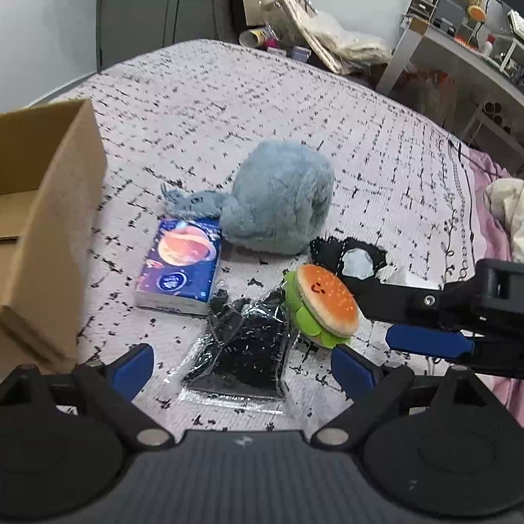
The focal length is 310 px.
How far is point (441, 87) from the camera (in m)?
0.68
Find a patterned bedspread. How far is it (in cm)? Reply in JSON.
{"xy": [183, 112], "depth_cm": 35.8}
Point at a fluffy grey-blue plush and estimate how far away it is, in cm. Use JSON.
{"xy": [277, 205], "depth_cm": 19.7}
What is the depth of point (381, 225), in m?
0.28
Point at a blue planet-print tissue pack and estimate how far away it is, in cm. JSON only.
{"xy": [176, 279], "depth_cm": 19.8}
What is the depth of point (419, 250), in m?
0.27
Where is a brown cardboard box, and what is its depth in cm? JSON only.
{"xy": [9, 196], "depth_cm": 24.4}
